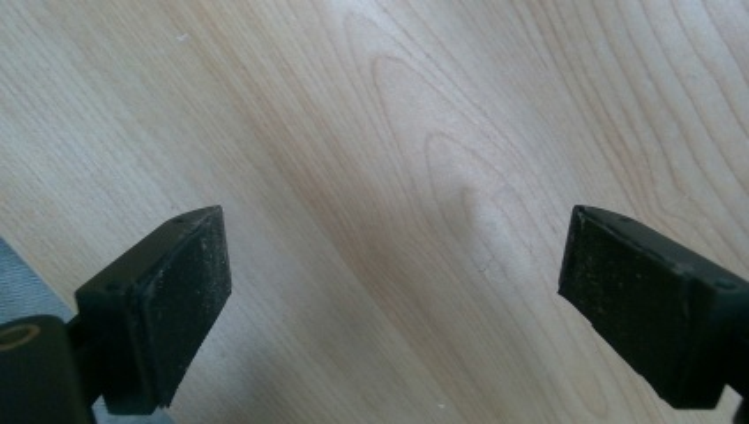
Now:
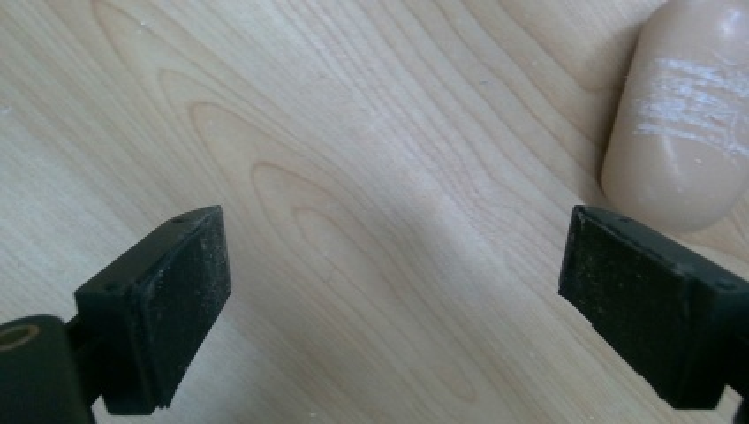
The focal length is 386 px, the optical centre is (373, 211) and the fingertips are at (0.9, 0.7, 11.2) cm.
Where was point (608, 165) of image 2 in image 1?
out of view
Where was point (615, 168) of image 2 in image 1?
out of view
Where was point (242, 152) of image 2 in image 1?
[418, 116]
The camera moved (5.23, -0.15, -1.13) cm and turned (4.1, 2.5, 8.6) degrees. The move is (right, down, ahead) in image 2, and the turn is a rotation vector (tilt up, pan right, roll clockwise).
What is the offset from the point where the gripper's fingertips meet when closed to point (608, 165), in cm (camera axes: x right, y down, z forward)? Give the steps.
Match in image 1: out of view, so can't triangulate
Estimated depth ~ 14.5 cm
Right of the camera = (x - centre x) * depth / focal length = (608 - 373) * 14.5 / 386 = 8.8 cm
Down from the camera = (y - centre y) * depth / focal length = (165 - 211) * 14.5 / 386 = -1.7 cm
Offset = (right, down, depth) - fingertips = (8.8, -1.7, 14.5) - (0.9, 0.7, 11.2) = (7.9, -2.4, 3.3) cm
Between the fingers? no
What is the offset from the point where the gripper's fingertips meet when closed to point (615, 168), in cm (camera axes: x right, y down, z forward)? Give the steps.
Match in image 1: out of view, so can't triangulate
Estimated depth ~ 14.2 cm
Right of the camera = (x - centre x) * depth / focal length = (615 - 373) * 14.2 / 386 = 8.9 cm
Down from the camera = (y - centre y) * depth / focal length = (168 - 211) * 14.2 / 386 = -1.6 cm
Offset = (right, down, depth) - fingertips = (8.9, -1.6, 14.2) - (0.9, 0.7, 11.2) = (8.0, -2.3, 3.0) cm
Between the fingers? no
